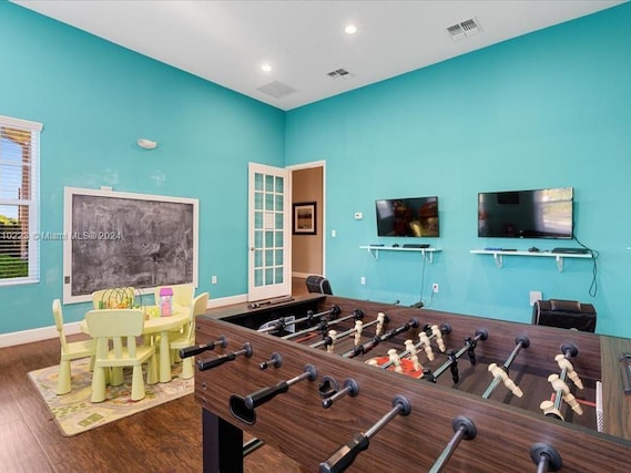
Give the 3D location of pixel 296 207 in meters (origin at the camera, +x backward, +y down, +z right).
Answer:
(-9.07, -0.77, -0.49)

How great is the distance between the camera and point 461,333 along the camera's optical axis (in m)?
1.37

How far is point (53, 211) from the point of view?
3.93 metres

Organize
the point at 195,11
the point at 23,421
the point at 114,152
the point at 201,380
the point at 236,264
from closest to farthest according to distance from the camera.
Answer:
the point at 201,380
the point at 23,421
the point at 195,11
the point at 114,152
the point at 236,264

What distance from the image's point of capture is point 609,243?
3262 millimetres

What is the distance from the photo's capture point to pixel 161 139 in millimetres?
4795

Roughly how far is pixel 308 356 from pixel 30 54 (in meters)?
4.73

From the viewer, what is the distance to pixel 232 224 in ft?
18.7

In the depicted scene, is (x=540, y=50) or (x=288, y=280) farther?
(x=288, y=280)

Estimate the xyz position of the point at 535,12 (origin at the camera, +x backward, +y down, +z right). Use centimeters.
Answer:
(-342, -234, 230)

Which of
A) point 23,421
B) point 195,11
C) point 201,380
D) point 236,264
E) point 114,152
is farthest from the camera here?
point 236,264

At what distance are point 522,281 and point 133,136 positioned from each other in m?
5.16

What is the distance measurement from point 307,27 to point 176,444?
13.4 feet

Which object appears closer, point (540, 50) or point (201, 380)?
point (201, 380)

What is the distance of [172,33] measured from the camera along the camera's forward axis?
407cm

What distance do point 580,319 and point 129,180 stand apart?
496 cm

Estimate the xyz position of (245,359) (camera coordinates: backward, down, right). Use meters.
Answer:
(-1.17, 0.42, -0.24)

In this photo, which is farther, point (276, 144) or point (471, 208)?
point (276, 144)

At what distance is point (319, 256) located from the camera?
8.48 m

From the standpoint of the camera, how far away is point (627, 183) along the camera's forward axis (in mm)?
3182

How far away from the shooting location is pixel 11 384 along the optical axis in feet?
9.10

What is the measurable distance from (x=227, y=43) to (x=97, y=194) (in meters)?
2.44

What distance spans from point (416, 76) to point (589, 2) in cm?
197
